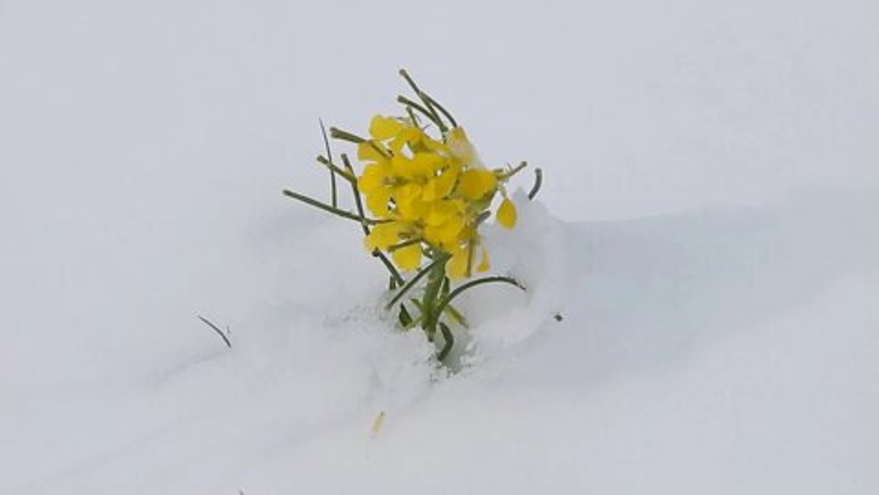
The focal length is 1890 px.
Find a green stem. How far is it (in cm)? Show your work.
Location: (367, 226)
Edges: (343, 153), (398, 285)
Apparent size = sqrt((398 - 343)^2 + (285 - 153)^2) = 143 px
True size: about 4.1 cm
Depth = focal length * true size / apparent size = 1890 * 4.1 / 143 = 54.2 cm
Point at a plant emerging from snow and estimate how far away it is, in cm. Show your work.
Location: (423, 209)
Edges: (401, 70), (445, 356)
Apparent size = sqrt((445 - 401)^2 + (356 - 70)^2) = 289 px
True size: about 7.8 cm
Depth = focal length * true size / apparent size = 1890 * 7.8 / 289 = 51.0 cm
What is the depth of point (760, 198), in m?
0.590
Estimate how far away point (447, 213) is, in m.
0.499
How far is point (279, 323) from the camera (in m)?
0.575
